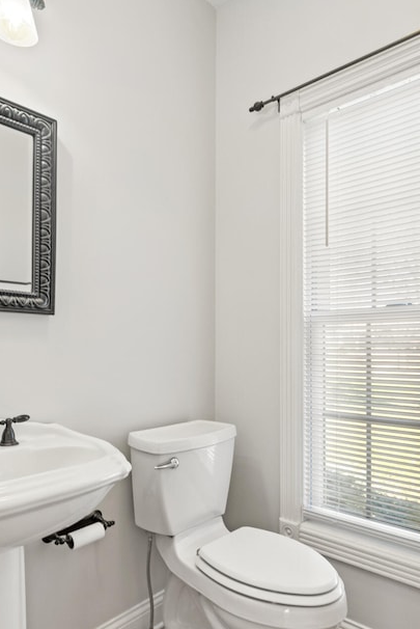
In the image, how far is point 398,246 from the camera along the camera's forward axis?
160 cm

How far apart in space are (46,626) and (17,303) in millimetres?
1022

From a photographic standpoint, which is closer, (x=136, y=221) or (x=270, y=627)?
(x=270, y=627)

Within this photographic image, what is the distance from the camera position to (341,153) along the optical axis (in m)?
1.76

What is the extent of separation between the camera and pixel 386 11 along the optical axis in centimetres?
163

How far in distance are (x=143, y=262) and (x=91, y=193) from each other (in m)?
0.32

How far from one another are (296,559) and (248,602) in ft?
0.70

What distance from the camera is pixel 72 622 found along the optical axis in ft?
4.77

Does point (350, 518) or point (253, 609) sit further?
point (350, 518)

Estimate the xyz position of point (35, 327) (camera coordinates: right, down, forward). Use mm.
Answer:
(-547, 43, 1411)

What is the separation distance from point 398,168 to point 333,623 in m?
1.43

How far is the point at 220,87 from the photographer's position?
7.04 ft

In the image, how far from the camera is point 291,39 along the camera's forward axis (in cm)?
189

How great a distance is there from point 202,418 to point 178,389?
206 millimetres

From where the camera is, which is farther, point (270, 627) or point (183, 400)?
point (183, 400)

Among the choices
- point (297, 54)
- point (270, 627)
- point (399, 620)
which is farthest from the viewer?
point (297, 54)

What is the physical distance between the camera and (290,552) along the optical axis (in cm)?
141

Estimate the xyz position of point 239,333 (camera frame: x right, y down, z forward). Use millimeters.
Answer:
(125, 88, 1999)

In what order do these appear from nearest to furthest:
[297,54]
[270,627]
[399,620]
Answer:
[270,627] → [399,620] → [297,54]

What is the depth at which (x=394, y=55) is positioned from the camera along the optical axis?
1594 mm

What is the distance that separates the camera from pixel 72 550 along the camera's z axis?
1.47 meters

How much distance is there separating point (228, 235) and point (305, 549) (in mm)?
1293

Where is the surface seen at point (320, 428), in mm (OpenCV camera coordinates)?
(427, 441, 1753)
